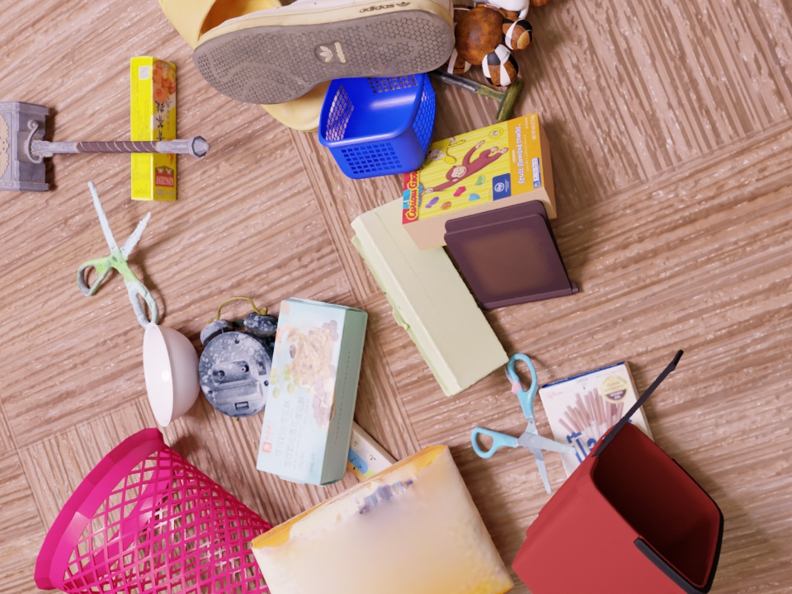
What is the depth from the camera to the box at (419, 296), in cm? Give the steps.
Opposite edges: (373, 208), (479, 381)
Real span parallel to the image plane ≈ 19.1 cm
Span in pixels = √((479 - 373)² + (381 - 208)²) = 203 px
Focal length ≈ 760 px
Depth = focal length × real span / span in pixels = 760 × 19.1 / 203 = 71.5 cm
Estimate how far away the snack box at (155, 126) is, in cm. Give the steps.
Opposite edges: (153, 56), (154, 201)
Real span parallel to the image plane ≈ 15.3 cm
Span in pixels = √((154 - 153)² + (201 - 56)²) = 145 px
Depth = focal length × real span / span in pixels = 760 × 15.3 / 145 = 80.2 cm
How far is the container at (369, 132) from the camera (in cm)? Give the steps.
Opposite edges: (318, 125), (433, 125)
Real span parallel to the image plane ≈ 10.4 cm
Span in pixels = 433 - 318 = 115 px
Depth = focal length × real span / span in pixels = 760 × 10.4 / 115 = 68.7 cm
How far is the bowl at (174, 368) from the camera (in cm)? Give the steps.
Opposite edges: (158, 324), (165, 427)
Real span parallel to the image plane ≈ 10.9 cm
Span in pixels = √((165 - 158)² + (427 - 324)²) = 103 px
Depth = focal length × real span / span in pixels = 760 × 10.9 / 103 = 80.4 cm
